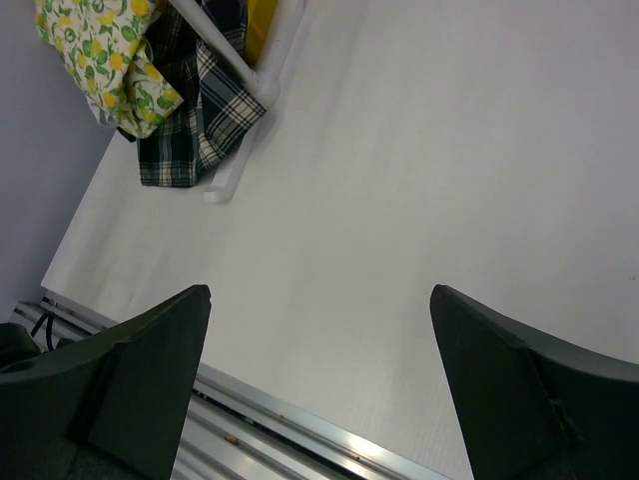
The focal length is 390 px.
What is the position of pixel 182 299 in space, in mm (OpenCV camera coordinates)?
(-46, 18, 126)

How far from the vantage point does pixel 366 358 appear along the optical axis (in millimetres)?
375

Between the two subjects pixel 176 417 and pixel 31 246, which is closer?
pixel 176 417

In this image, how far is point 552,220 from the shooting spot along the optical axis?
0.338m

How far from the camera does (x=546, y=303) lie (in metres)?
0.318

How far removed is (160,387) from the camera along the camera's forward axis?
106 mm

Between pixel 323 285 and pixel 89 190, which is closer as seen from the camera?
pixel 323 285

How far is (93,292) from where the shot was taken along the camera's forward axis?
0.634 m

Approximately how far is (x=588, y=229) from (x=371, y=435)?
0.840 ft

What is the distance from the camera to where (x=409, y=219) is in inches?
15.96

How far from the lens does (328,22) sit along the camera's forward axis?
588 mm

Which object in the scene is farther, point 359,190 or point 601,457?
point 359,190

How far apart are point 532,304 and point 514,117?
190mm

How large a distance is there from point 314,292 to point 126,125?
1.345ft

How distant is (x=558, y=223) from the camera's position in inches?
13.17

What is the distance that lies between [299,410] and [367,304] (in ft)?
0.415

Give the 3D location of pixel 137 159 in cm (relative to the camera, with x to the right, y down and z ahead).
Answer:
(-34.3, -15.6, 71.5)

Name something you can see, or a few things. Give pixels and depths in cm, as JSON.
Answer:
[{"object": "metal rail", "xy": [280, 415], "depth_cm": 40.1}]
